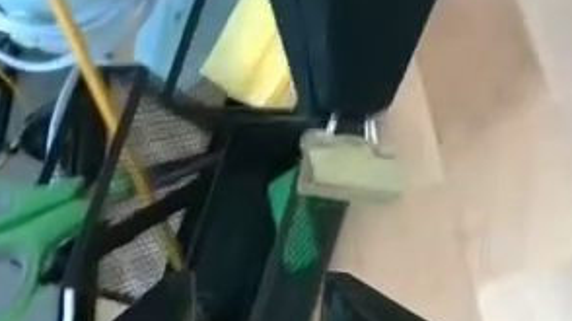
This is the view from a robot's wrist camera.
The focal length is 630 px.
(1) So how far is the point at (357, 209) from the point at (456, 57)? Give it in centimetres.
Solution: 8.0 centimetres
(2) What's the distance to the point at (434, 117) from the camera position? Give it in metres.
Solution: 0.290 metres
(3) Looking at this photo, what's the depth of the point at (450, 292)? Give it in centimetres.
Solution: 25.4 centimetres
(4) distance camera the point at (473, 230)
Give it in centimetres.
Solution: 25.8 centimetres
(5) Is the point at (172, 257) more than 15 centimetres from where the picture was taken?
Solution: Yes
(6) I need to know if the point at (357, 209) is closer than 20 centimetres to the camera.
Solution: No
